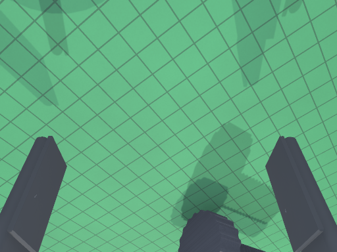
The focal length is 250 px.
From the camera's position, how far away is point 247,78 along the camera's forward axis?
13.9 centimetres

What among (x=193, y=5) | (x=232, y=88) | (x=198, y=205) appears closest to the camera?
(x=193, y=5)

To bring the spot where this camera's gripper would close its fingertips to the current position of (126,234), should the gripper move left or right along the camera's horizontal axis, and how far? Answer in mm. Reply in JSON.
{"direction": "left", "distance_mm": 33}

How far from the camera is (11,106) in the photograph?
0.13m

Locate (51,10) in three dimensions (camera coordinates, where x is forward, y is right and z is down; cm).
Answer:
(11.2, -5.2, -5.1)

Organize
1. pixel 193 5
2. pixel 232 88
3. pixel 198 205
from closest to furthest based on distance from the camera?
pixel 193 5, pixel 232 88, pixel 198 205

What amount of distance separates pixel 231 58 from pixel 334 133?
0.305 feet

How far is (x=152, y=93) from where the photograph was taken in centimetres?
13.8

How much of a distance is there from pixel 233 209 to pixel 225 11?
0.481ft

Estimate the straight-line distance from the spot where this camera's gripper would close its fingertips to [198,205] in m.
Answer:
0.09

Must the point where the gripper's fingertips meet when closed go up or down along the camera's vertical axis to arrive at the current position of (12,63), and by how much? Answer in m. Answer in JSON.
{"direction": "up", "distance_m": 0.042}

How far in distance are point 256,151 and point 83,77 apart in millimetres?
117

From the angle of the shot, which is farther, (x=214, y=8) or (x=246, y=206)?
(x=246, y=206)

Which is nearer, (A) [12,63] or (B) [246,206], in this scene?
(A) [12,63]

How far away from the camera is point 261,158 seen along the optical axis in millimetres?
173

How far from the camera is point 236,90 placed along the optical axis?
0.467 feet

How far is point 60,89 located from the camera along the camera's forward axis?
0.13 meters

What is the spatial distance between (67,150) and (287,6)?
0.14 meters

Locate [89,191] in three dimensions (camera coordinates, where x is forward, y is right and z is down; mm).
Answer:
(174, -54, 45)

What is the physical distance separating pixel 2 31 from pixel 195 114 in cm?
10.3

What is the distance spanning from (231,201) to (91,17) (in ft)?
0.52

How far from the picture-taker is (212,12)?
0.12 metres

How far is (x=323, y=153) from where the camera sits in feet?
0.58

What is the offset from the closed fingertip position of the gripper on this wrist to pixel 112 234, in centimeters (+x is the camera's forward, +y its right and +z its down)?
(8.4, -4.4, 7.4)

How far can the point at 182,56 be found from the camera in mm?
129

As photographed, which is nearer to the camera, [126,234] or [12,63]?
[12,63]

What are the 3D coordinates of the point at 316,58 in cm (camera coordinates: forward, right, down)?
(13.6, 8.0, -3.6)
